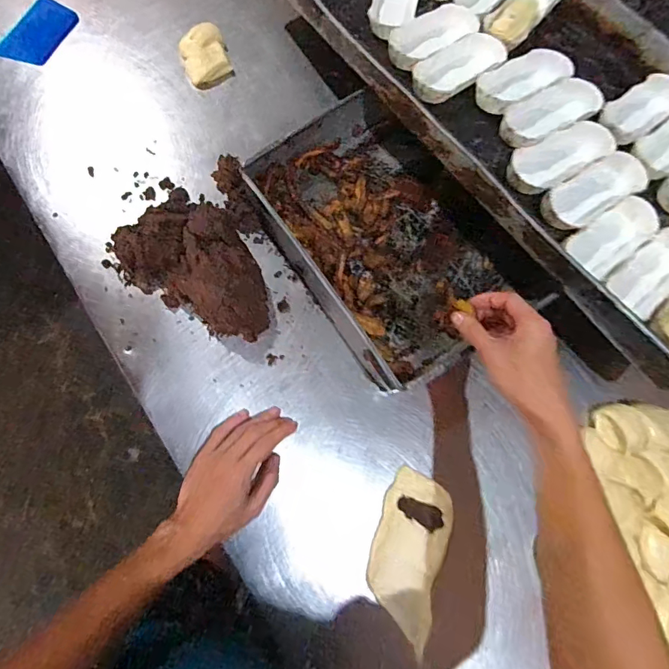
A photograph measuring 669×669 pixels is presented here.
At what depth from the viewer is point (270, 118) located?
679 mm

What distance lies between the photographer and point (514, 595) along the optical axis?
0.594m

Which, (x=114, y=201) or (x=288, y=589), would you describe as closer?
(x=288, y=589)

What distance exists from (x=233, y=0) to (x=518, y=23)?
0.470 meters

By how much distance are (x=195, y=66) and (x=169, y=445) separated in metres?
0.570

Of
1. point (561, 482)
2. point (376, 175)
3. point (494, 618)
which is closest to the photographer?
point (561, 482)

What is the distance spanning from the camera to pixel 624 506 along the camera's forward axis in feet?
2.028

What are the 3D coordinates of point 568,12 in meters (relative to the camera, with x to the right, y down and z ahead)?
(0.361, -0.508, 0.713)

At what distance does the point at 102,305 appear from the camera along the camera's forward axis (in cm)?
55.4

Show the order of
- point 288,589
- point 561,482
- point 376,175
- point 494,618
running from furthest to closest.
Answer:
point 376,175, point 494,618, point 288,589, point 561,482

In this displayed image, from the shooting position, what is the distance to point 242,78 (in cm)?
68.8

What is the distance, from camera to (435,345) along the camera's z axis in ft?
2.098

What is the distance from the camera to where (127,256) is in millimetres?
557

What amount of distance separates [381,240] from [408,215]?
6.5 cm

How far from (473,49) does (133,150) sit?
1.727 feet

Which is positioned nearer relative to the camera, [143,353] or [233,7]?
[143,353]

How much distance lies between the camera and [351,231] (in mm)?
649

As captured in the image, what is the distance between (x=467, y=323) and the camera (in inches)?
20.26

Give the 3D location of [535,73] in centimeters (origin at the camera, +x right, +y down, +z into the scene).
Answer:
(29.1, -38.8, 67.5)

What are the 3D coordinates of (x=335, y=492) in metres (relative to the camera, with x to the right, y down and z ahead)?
(-0.005, 0.183, 0.573)

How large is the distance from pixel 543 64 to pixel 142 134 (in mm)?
598

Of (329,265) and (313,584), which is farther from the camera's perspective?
(329,265)

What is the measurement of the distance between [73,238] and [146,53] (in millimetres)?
336
